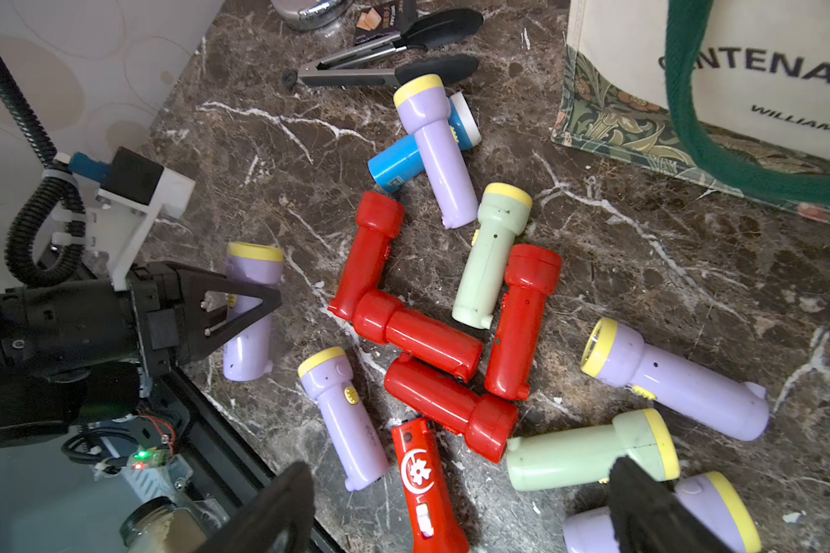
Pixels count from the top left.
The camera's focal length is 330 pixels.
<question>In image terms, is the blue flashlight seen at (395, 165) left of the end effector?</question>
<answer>yes</answer>
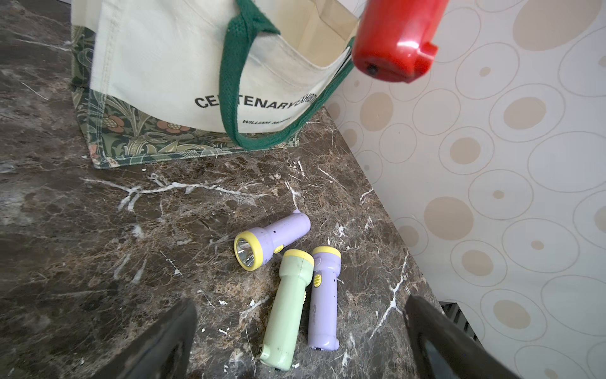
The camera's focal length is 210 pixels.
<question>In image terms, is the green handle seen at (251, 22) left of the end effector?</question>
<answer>yes</answer>
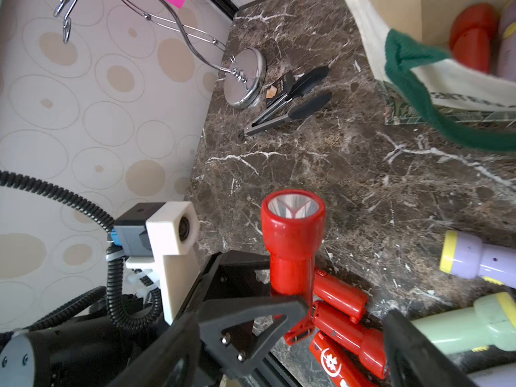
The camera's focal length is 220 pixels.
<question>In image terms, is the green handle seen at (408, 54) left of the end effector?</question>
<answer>no</answer>
